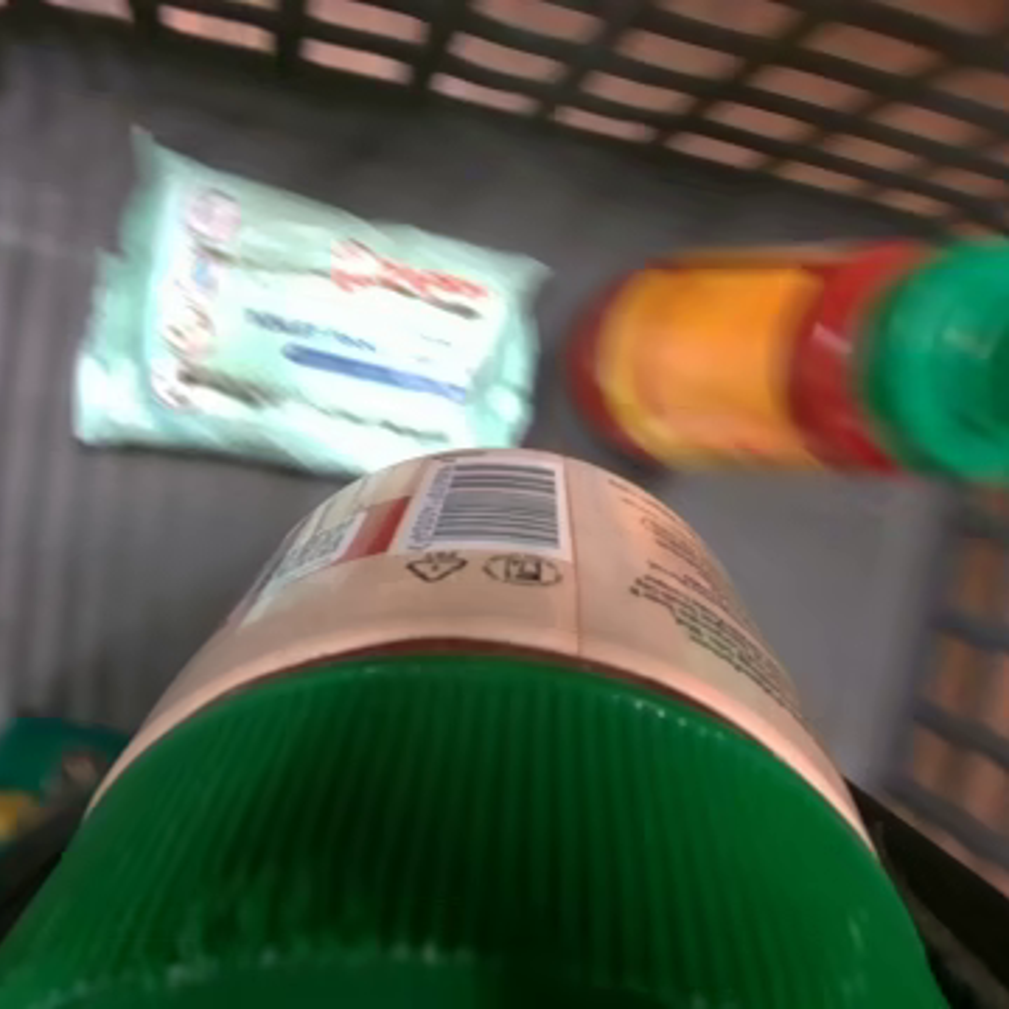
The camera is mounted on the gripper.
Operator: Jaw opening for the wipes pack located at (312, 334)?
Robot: Approximately 0.069 m.
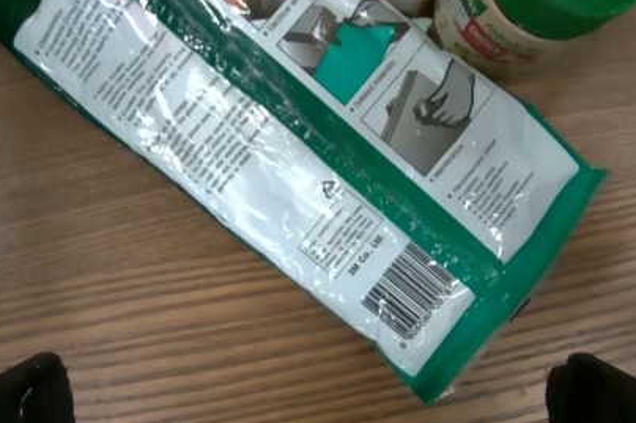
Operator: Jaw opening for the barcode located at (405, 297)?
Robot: Approximately 0.036 m.
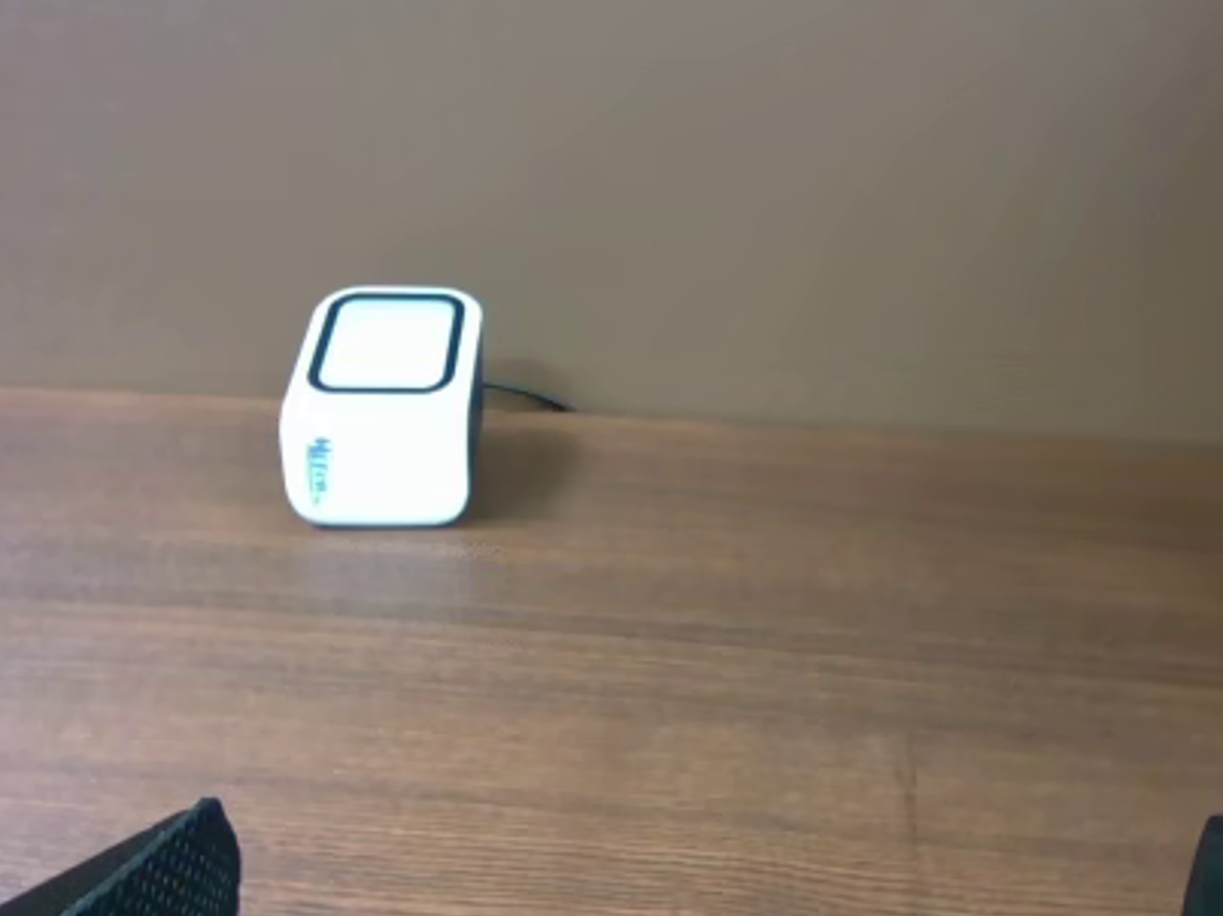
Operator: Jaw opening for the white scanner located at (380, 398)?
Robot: Approximately 0.094 m.
